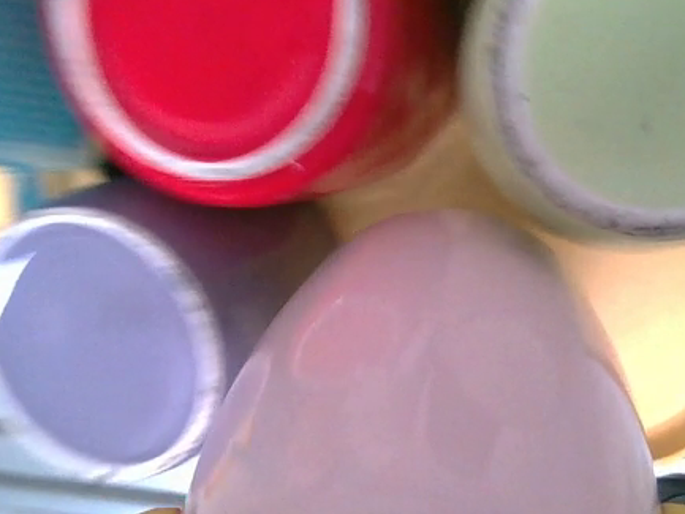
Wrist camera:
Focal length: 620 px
- Measured from the camera, is the surface at (40, 155) farther than the pale pink mug at (420, 449)? True or false?
- true
- Measured from the camera, is the surface at (179, 143) farther than the surface at (677, 306)? True or false?
- false
- Measured from the camera, is the surface at (86, 100) farther than the surface at (556, 38)? True or false?
- true
- For this image, determine the depth of the surface at (100, 343). Reply in plain English.
- Measured from the camera, the surface at (100, 343) is 163 mm away.
